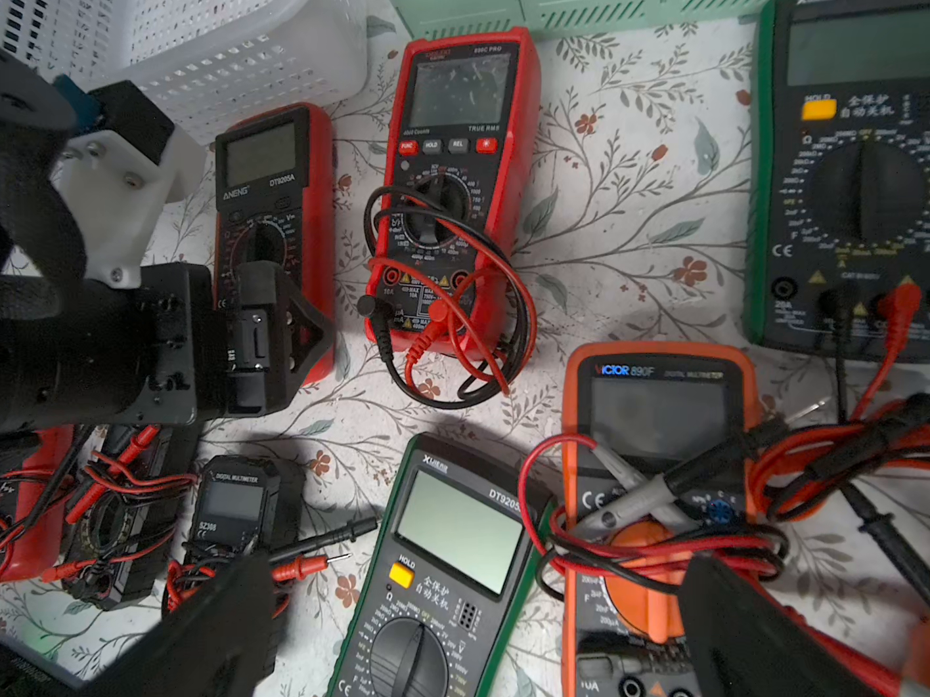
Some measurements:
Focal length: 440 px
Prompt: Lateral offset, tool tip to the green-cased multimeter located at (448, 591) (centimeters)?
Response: Left: 1.8 cm

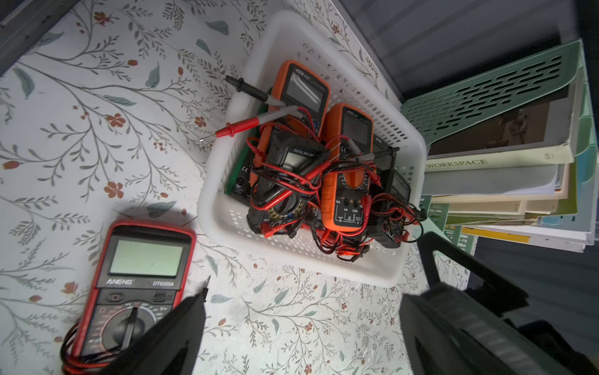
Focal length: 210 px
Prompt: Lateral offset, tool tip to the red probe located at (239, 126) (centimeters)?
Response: Left: 5.8 cm

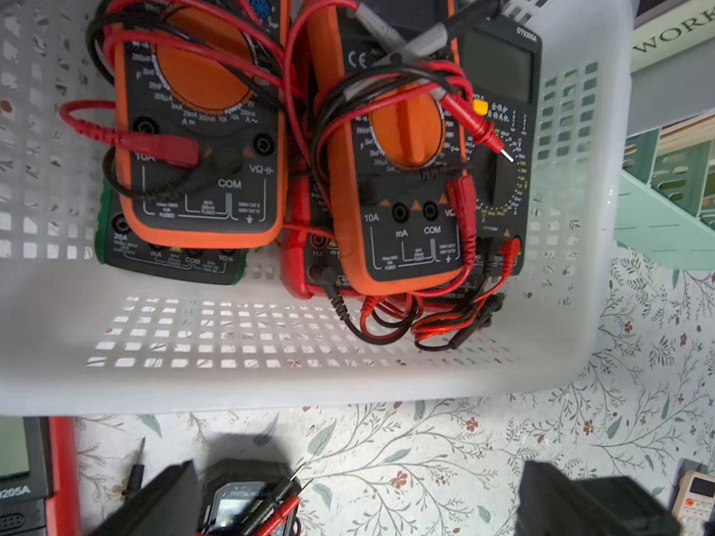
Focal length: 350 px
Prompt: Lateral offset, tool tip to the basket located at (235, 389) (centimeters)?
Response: Left: 5.0 cm

